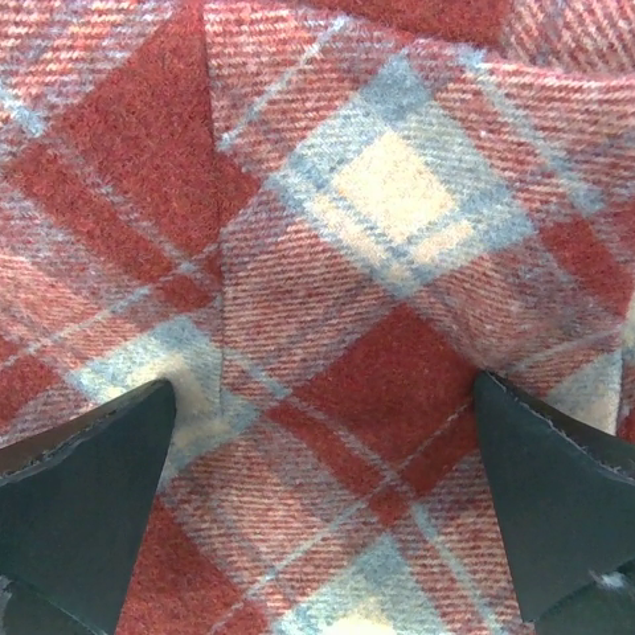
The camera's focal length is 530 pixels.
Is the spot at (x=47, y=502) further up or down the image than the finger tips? Down
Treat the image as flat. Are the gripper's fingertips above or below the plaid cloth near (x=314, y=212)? Below
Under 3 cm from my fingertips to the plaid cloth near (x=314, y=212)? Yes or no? No
